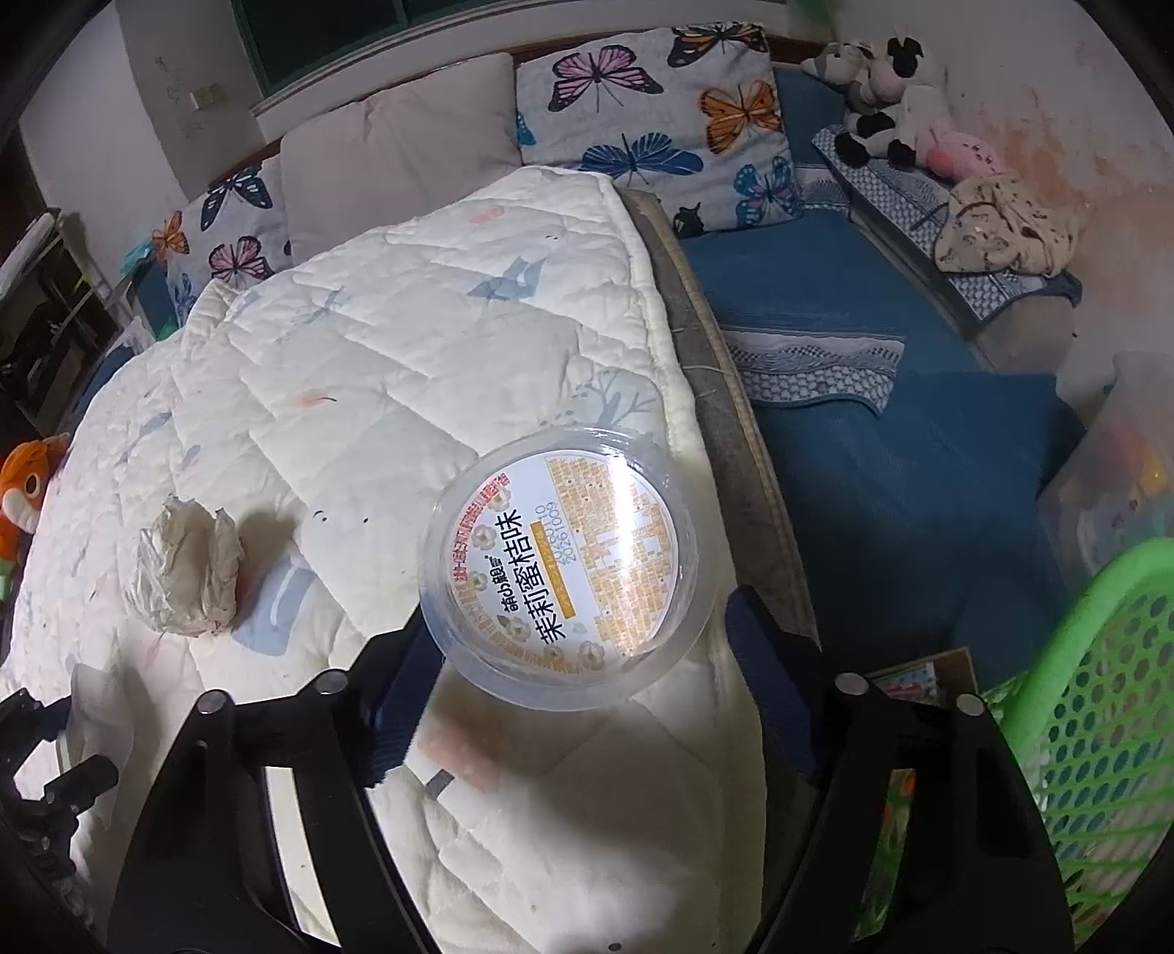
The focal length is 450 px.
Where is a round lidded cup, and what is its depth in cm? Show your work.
Pixel: (560, 569)
Edge pixels: (482, 458), (655, 681)
Apparent size = √((655 - 482)² + (681 - 458)²) = 282 px
Physical size ≈ 7.1 cm
Distance from the camera = focal length · physical size / apparent size = 450 · 7.1 / 282 = 11.3 cm
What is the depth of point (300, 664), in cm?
12.4
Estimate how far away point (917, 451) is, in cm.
46.1
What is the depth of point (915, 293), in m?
0.64
